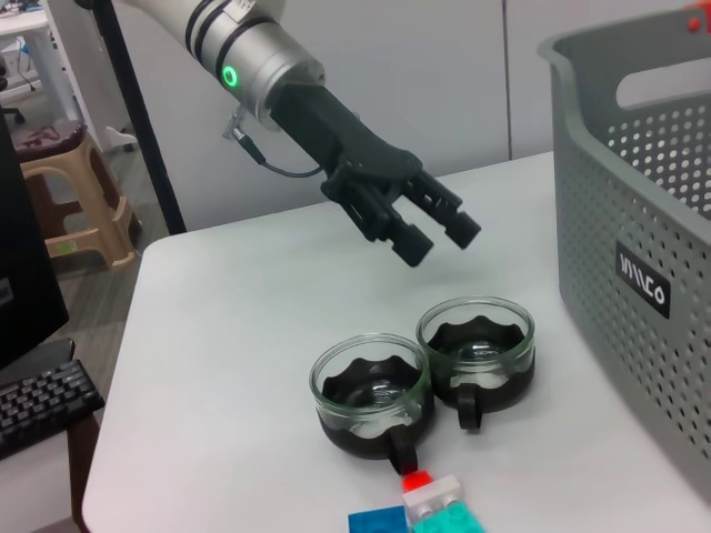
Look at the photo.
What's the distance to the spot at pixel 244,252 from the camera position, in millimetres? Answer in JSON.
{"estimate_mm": 692}
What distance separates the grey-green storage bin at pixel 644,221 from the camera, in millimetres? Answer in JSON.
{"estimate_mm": 338}
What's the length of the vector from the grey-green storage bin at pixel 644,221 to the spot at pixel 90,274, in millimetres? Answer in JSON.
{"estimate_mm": 2352}
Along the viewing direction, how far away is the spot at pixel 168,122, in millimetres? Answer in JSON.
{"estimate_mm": 736}
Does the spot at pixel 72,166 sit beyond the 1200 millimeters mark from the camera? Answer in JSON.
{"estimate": true}
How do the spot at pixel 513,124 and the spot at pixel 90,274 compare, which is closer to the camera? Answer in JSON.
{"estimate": "spot at pixel 513,124"}
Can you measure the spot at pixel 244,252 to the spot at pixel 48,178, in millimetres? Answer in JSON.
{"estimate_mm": 2286}
